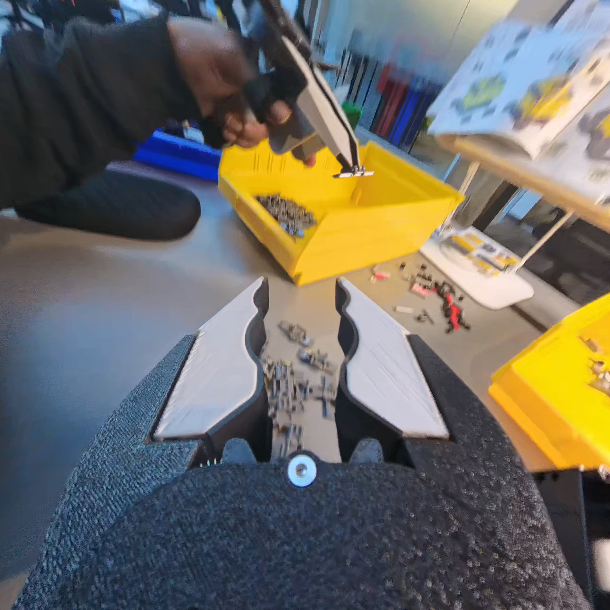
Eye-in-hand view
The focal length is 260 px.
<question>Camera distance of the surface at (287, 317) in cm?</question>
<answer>The depth is 27.3cm.</answer>
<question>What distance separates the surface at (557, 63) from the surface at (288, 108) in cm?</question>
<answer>roughly 35.1cm</answer>
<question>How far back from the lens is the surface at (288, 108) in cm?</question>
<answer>20.6cm or so.</answer>
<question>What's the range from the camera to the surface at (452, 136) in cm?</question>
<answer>39.0cm or so.</answer>
